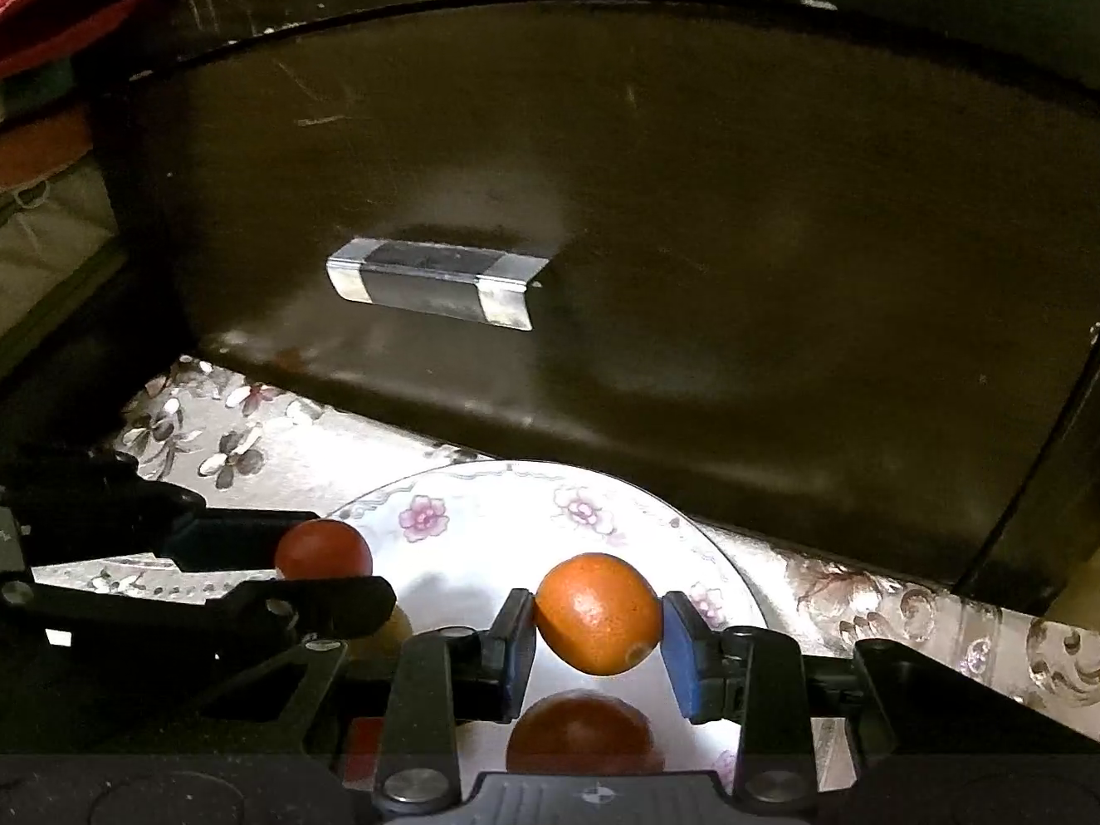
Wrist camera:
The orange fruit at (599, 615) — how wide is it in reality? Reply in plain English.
The width across the orange fruit at (599, 615) works out to 2.5 cm.

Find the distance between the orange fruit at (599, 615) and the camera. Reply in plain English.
Looking through the camera, the orange fruit at (599, 615) is about 12.6 cm away.

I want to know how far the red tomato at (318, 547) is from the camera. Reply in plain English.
The red tomato at (318, 547) lies at roughly 15.5 cm from the camera.

